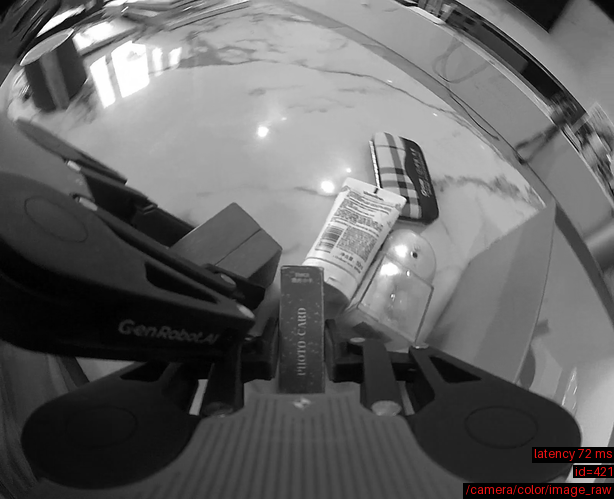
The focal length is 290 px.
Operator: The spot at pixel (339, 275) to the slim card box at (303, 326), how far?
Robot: About 6.7 centimeters.
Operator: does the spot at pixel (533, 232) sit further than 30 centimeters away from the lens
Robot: no
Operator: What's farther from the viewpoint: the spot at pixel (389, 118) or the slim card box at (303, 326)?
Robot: The farther one is the spot at pixel (389, 118).
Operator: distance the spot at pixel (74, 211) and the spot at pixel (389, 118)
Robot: It comes to 35.6 centimeters.
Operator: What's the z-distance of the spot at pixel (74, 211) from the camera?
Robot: About 6.2 centimeters from the camera.
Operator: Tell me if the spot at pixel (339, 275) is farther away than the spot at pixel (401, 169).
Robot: no
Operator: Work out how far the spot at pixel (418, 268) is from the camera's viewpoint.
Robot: I'd say 21.9 centimeters.
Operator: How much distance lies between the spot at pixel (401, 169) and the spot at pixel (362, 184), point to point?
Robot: My estimate is 4.7 centimeters.
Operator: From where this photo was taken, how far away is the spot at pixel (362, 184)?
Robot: Roughly 24.9 centimeters from the viewpoint.
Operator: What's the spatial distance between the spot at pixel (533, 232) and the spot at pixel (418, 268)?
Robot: Estimated: 10.0 centimeters.
